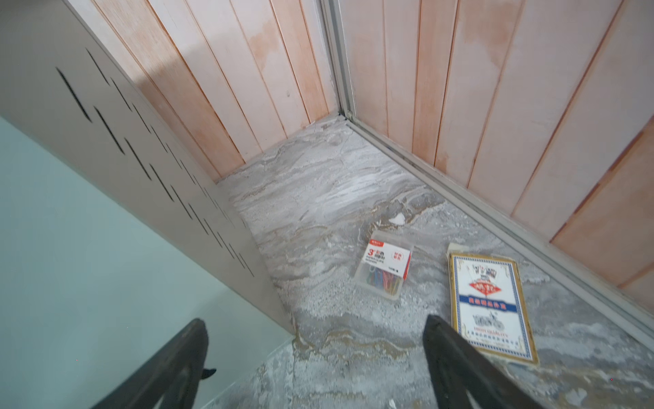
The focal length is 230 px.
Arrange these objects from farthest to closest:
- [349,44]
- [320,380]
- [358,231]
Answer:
1. [349,44]
2. [358,231]
3. [320,380]

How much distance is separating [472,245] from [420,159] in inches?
8.49

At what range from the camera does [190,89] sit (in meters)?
0.44

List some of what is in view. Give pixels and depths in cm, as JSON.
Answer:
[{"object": "card box", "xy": [488, 304], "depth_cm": 21.6}, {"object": "paper clip box", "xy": [384, 269], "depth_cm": 25.7}]

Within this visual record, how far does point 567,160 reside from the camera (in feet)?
0.76

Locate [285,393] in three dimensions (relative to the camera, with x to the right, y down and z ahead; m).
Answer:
(-0.026, 0.189, 0.238)

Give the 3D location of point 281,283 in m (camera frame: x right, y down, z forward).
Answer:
(-0.040, 0.108, 0.315)

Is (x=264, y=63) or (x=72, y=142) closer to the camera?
(x=72, y=142)

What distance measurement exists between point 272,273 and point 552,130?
35.8cm

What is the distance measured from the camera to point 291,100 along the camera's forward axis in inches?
20.90

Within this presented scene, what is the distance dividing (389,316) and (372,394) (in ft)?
0.23

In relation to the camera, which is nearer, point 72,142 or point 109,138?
point 72,142

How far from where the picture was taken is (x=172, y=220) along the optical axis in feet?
0.46

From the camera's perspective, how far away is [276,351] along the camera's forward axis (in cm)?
26.0

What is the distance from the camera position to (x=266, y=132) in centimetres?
54.5

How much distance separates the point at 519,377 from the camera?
195 mm

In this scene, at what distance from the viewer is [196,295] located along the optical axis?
0.15m

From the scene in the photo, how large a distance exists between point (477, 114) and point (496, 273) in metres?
0.19
